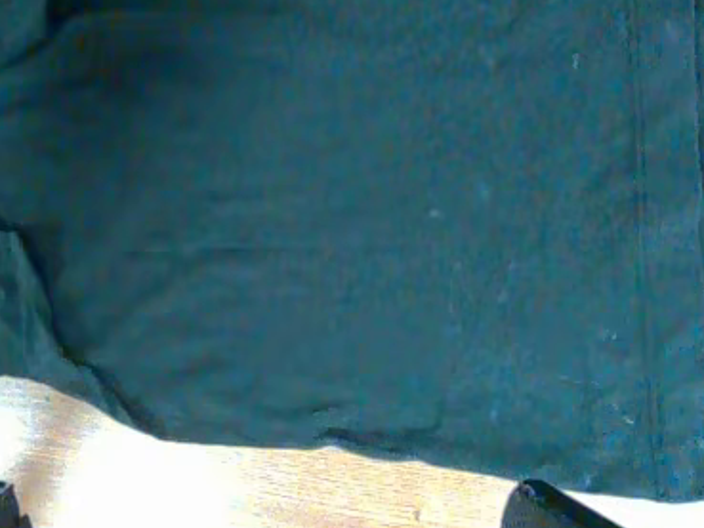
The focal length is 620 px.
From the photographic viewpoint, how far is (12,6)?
1.262ft

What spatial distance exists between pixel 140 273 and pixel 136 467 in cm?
12.7

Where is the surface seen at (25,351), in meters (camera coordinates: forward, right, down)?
(0.385, -0.218, 0.059)

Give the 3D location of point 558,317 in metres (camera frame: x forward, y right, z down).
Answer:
(0.307, 0.095, 0.026)

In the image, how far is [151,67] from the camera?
0.360m

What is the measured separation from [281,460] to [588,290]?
0.185m

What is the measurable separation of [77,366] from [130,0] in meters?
0.230

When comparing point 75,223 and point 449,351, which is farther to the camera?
point 75,223

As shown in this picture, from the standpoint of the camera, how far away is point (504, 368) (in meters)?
0.314

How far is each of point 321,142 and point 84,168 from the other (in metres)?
0.158

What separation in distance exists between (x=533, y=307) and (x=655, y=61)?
0.119m

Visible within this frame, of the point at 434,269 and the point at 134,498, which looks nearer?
the point at 434,269

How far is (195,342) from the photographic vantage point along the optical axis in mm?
359

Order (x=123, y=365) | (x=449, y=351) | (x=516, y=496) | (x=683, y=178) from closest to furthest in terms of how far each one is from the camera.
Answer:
(x=516, y=496) < (x=683, y=178) < (x=449, y=351) < (x=123, y=365)

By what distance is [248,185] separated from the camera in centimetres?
34.7

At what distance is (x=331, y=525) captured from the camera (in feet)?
1.129

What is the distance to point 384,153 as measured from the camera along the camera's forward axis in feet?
1.070

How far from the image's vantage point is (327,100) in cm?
33.3

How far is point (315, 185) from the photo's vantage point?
337 millimetres

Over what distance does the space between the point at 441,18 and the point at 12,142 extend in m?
0.282

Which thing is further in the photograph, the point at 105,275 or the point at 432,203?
the point at 105,275

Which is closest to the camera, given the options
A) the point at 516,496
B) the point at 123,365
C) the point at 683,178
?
the point at 516,496

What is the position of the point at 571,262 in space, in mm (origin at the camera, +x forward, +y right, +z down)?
(305, 100, 0)
